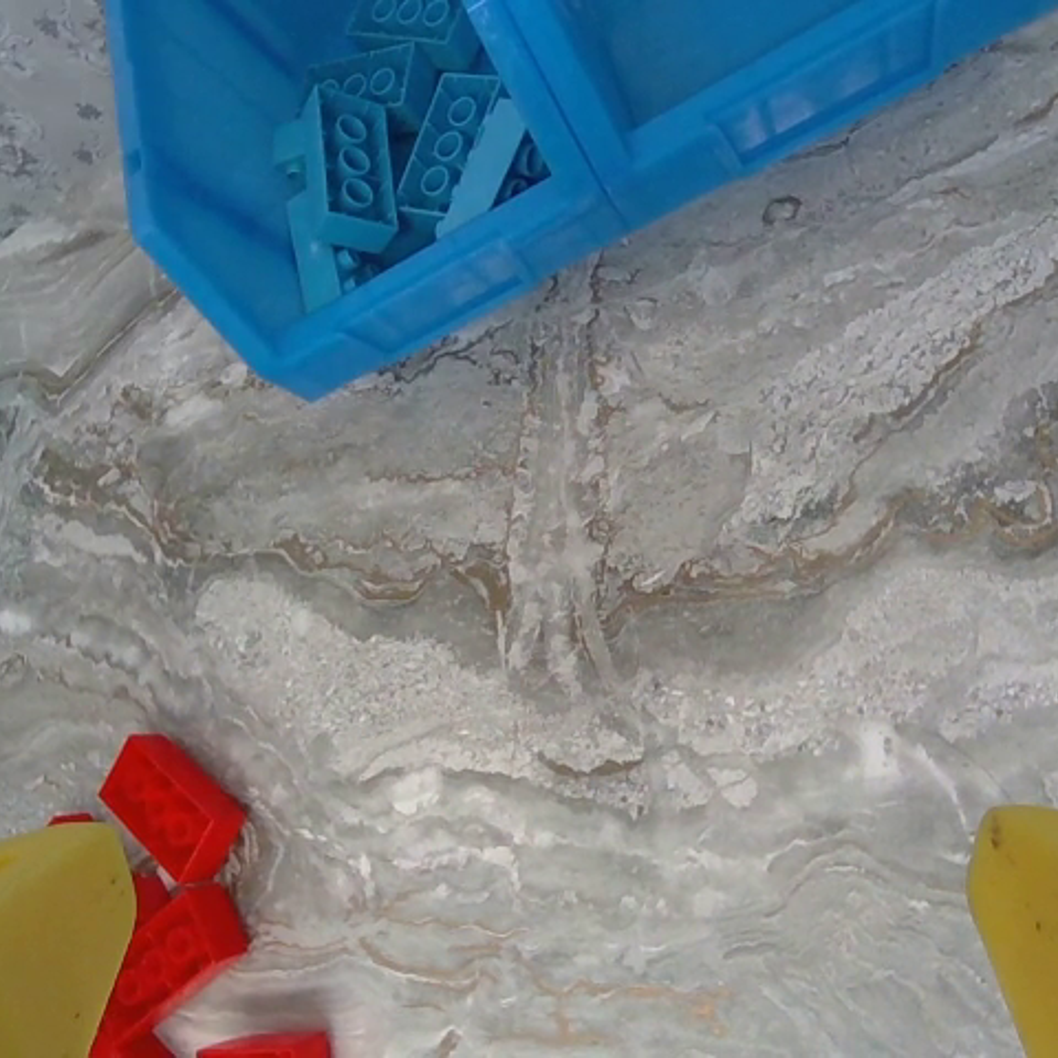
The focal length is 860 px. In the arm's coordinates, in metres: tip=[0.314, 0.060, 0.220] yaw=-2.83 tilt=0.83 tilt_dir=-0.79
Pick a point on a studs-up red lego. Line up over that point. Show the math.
Studs-up red lego: pixel (157, 792)
Spot straight below the gripper: (839, 794)
Offset right in the image ~ -0.274 m
Offset up in the image ~ 0.004 m
Image right, in the arm's axes = (cos(yaw), sin(yaw)) = (cos(-2.83), sin(-2.83)) = (-0.952, -0.307)
Image up, in the arm's axes = (-sin(yaw), cos(yaw)) = (0.307, -0.952)
Move = offset right * image right + offset up * image up = -0.274 * (-0.952, -0.307) + 0.004 * (0.307, -0.952) = (0.262, 0.080) m
Target = tip + move = (0.314, 0.060) + (0.262, 0.080) = (0.576, 0.140) m
Length of the move = sqrt(0.262**2 + 0.080**2) = 0.274 m
Lined up already (within 0.02 m)? 0.274 >= 0.02, so no
